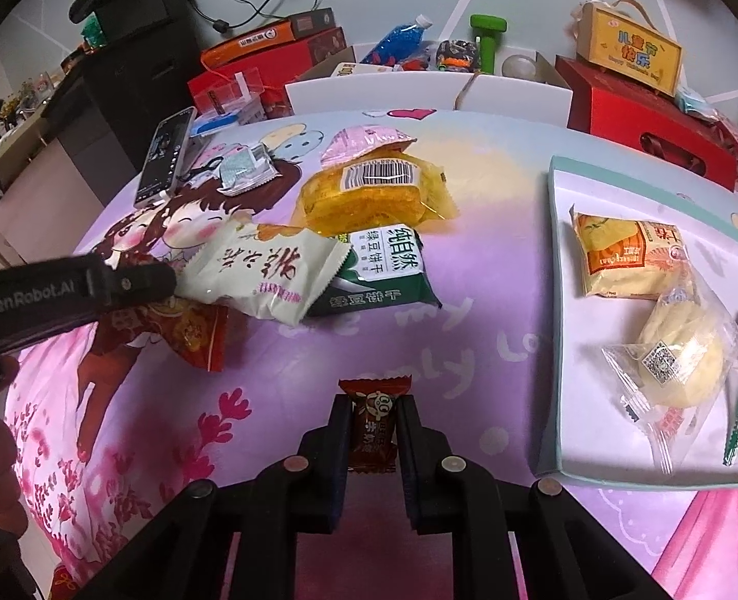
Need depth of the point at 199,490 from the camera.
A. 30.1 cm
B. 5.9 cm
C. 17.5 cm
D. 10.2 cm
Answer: B
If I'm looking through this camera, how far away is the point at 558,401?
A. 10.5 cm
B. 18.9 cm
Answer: A
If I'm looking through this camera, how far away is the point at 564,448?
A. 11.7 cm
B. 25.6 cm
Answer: A
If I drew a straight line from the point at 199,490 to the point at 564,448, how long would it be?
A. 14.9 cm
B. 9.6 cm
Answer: A
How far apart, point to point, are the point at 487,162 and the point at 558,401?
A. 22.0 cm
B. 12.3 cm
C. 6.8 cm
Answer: A
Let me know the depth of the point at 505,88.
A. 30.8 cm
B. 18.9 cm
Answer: A
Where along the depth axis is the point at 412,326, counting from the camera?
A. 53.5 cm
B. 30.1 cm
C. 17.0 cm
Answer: C
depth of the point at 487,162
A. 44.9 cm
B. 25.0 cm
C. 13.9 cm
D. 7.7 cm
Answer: B
